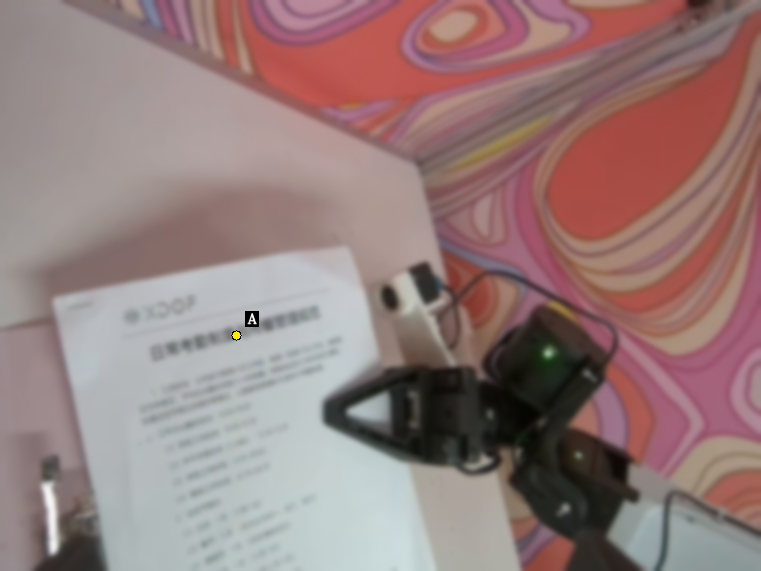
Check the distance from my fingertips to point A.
23.3 cm
